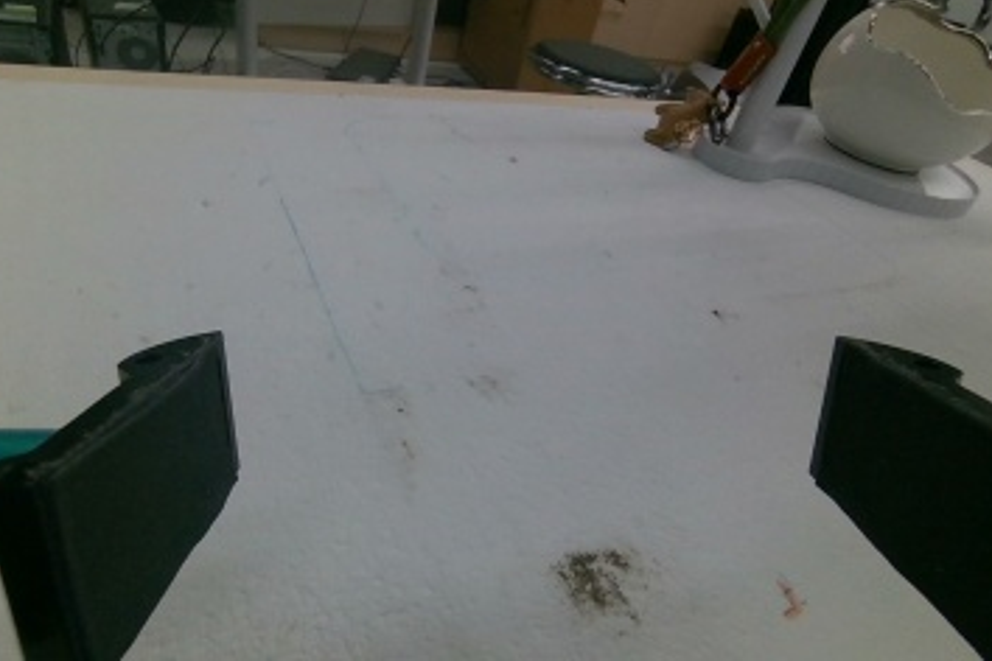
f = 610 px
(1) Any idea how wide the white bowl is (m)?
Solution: 0.124m
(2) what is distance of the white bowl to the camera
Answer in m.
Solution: 0.406m
